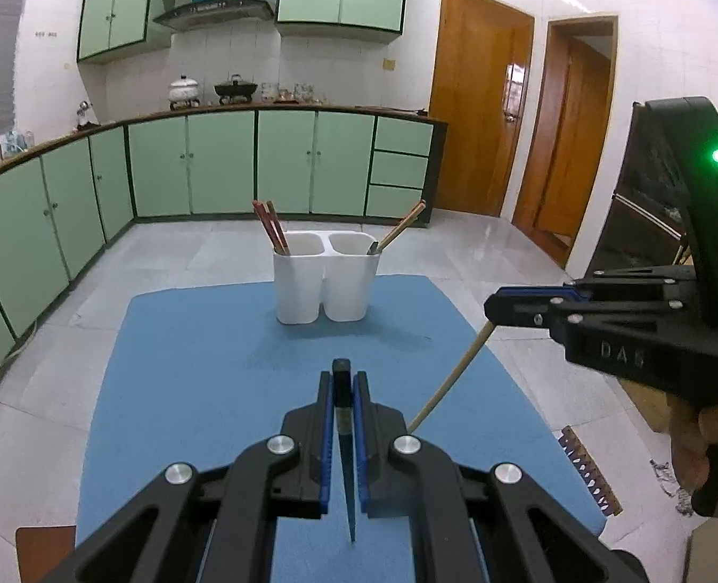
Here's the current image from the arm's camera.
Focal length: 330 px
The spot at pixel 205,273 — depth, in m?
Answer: 1.514 metres.
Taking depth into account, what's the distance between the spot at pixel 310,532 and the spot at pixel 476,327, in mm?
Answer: Roughly 1294 millimetres in a straight line.
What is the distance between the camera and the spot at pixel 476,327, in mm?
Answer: I'd say 1400 millimetres.
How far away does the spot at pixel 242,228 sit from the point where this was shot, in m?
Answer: I'd estimate 2.005 metres.
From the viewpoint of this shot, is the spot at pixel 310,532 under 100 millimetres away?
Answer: No
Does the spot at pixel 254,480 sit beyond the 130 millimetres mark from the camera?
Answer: No
